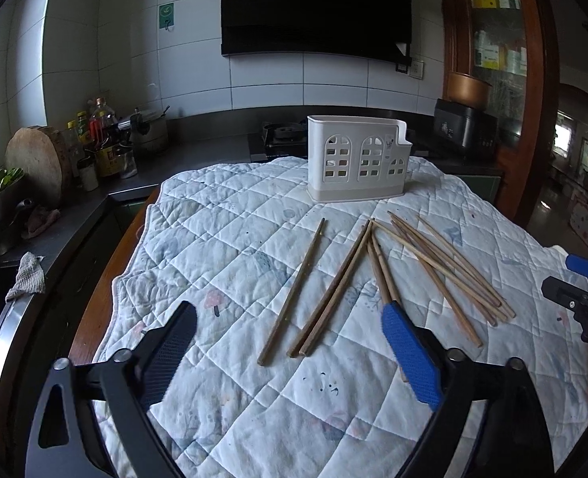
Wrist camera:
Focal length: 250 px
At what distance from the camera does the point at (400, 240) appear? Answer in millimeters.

Approx. 320 millimeters

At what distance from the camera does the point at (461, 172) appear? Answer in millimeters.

Approx. 769 millimeters

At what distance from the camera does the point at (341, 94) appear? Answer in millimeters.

Approx. 1031 millimeters

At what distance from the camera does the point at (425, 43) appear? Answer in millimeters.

Approx. 889 millimeters

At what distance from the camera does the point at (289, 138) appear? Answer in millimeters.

Approx. 823 millimeters

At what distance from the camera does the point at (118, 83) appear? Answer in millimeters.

Approx. 752 millimeters

